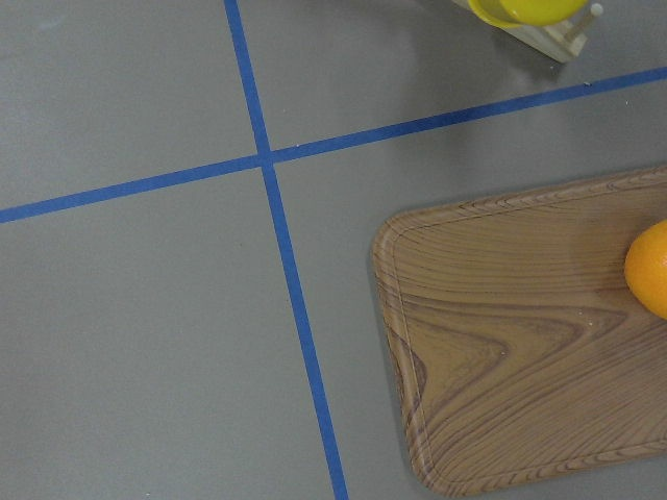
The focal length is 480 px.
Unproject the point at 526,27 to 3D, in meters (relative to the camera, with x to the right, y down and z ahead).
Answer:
(0.147, -0.171, 0.368)

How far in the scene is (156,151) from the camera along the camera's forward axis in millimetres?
380

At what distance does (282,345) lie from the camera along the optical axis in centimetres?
37.6

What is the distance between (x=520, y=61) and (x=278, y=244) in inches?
9.55

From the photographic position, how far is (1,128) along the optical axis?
14.89 inches

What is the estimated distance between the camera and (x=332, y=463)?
1.228ft

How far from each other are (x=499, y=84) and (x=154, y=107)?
10.80 inches

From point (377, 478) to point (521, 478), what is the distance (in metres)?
0.11

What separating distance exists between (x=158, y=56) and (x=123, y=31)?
0.114 ft

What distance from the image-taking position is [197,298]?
1.235ft

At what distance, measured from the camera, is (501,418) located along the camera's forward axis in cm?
36.4

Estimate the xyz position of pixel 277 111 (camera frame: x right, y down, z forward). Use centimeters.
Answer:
(-4.4, -11.1, 38.3)

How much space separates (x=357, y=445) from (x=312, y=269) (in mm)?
141

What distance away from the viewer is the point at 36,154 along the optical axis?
0.38 metres

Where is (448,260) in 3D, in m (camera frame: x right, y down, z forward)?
(0.087, 0.007, 0.368)

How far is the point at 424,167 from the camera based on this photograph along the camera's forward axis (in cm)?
38.3

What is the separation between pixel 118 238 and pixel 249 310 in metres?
0.12

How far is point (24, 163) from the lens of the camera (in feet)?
1.24
